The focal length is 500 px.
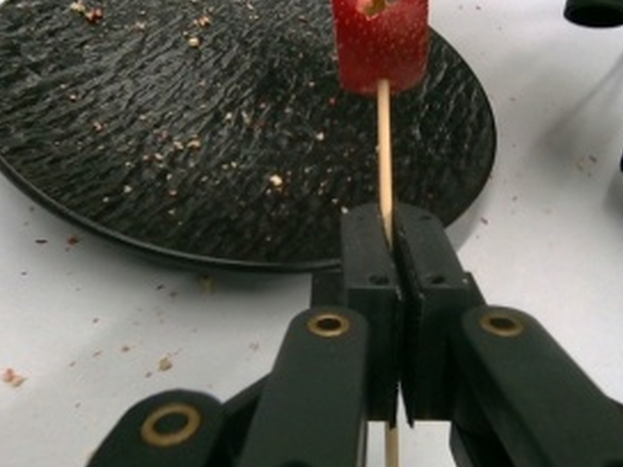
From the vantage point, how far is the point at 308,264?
147 millimetres

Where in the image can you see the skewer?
(381, 143)

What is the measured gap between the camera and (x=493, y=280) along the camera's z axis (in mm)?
186

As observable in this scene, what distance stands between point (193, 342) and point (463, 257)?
0.10 meters

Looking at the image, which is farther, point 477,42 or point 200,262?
point 477,42

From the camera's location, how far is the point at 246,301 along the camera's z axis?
16.3 cm

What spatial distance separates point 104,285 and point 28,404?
0.127 feet

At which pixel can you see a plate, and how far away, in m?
(216, 46), 0.233 m

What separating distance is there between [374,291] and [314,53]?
0.635 ft

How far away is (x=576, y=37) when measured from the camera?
339 mm

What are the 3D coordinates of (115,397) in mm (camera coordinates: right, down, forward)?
(-53, 44, 138)

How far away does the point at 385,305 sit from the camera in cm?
7.9

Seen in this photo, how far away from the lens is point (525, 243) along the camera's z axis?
7.93 inches

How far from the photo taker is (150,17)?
232mm

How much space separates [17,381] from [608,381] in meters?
0.18

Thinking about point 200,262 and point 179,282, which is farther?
point 179,282

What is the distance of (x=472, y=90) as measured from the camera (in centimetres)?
22.8

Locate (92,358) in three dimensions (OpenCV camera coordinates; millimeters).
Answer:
(-61, 35, 143)

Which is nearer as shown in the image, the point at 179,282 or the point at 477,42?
the point at 179,282
